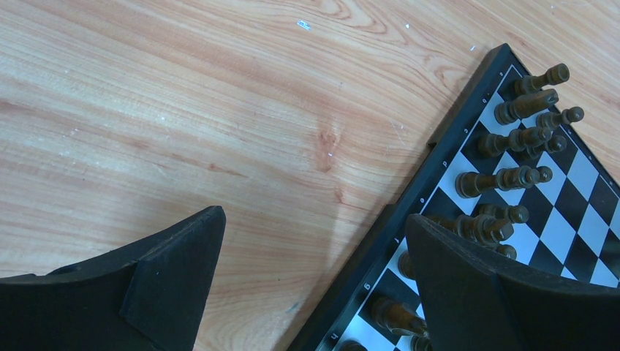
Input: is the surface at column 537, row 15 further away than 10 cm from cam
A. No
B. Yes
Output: B. Yes
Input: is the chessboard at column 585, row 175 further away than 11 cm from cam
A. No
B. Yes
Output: B. Yes
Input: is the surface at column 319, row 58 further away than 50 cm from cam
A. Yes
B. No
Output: B. No
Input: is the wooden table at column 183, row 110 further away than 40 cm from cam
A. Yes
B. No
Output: B. No
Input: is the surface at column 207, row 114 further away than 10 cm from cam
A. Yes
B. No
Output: A. Yes
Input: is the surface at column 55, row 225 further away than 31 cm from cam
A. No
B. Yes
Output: A. No
